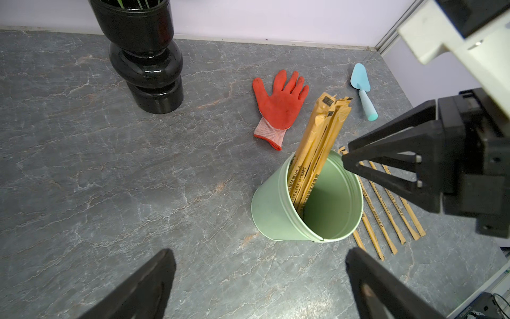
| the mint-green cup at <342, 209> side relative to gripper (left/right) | right |
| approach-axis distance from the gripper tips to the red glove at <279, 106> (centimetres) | 37.1 |
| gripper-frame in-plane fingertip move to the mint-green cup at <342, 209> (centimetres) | 11.3 to the right / 7.7 down |
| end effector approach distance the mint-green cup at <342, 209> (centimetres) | 11.9 |
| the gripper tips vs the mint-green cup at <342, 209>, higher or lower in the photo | lower |
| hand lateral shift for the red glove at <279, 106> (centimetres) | 5.2 to the right |
